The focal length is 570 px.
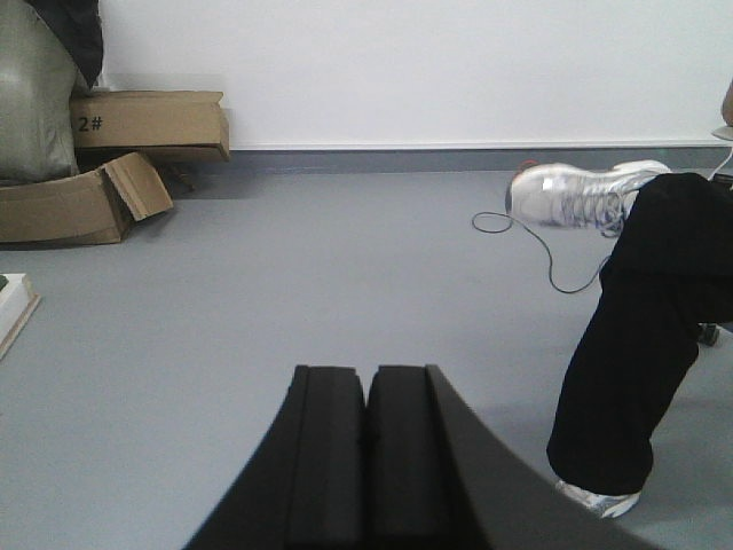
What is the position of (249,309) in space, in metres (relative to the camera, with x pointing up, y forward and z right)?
(-0.146, 1.603, -0.328)

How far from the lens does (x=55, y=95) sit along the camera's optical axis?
1764 millimetres

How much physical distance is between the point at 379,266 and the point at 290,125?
82.8 centimetres

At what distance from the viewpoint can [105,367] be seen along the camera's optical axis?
139.8 cm

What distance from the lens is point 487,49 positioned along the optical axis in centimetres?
217.7

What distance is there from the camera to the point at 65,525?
1.045 meters

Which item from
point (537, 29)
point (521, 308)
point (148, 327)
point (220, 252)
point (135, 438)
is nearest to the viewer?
point (135, 438)

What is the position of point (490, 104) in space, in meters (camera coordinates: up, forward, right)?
(0.619, 2.298, 0.504)

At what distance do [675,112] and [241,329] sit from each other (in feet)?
6.494

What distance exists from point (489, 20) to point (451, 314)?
3.885 feet

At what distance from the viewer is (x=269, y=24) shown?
82.03 inches

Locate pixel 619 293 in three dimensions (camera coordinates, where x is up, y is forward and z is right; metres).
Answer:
(-0.056, 0.899, 0.398)

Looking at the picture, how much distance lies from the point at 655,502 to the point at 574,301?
0.655m

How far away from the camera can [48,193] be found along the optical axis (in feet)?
5.672

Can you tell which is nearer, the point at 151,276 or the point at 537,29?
the point at 151,276

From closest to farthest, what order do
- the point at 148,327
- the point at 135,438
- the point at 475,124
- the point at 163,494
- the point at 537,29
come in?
the point at 163,494
the point at 135,438
the point at 148,327
the point at 537,29
the point at 475,124

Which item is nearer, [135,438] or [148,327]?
[135,438]

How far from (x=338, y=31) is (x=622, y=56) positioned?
1.105 meters

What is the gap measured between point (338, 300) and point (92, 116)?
109.3 cm

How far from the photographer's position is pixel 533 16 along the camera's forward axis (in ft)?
6.956

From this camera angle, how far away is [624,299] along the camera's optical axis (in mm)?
890

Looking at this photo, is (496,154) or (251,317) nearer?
(251,317)

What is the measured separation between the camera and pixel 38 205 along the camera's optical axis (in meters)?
1.744
